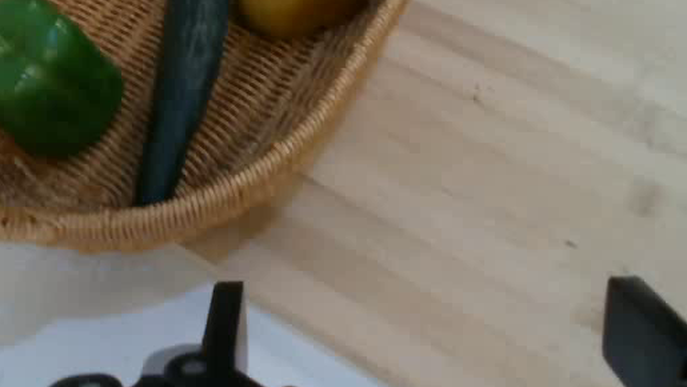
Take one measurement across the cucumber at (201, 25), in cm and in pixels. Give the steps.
Physical size ≈ 3.4 cm
Endpoints: (165, 20), (225, 29)
Size in pixels = √((225 − 165)² + (29 − 20)²) = 61 px
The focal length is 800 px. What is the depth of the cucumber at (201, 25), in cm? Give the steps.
Depth = focal length × physical size / size in pixels = 800 × 3.4 / 61 = 44.6 cm
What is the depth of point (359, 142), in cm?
46.1
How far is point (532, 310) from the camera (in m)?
0.409
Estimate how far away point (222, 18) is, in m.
0.450
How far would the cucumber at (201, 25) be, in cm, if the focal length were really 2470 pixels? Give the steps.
Depth = focal length × physical size / size in pixels = 2470 × 3.4 / 61 = 137.7 cm
